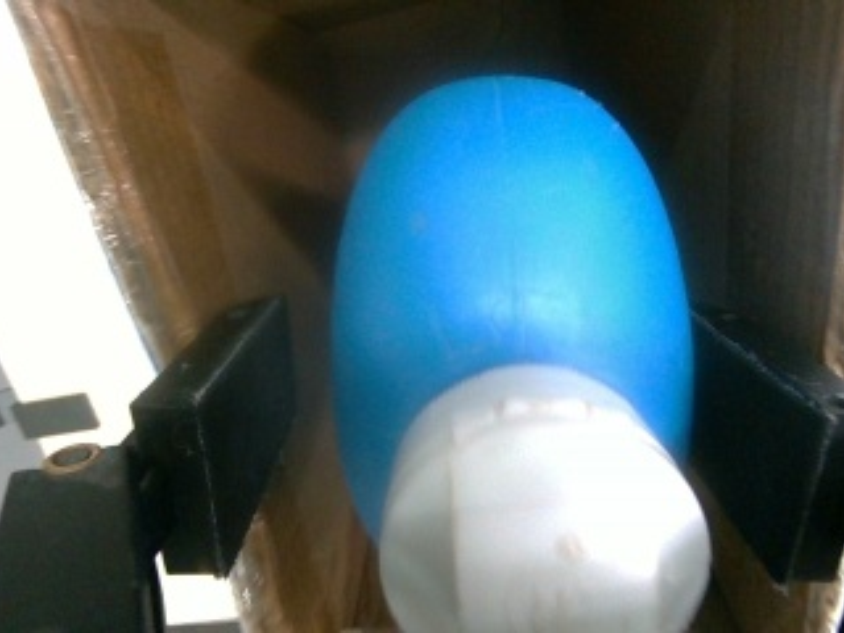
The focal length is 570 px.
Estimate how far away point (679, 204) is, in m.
0.121
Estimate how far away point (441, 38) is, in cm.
21.3
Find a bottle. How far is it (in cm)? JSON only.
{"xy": [510, 354], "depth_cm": 6.9}
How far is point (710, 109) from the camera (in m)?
0.103
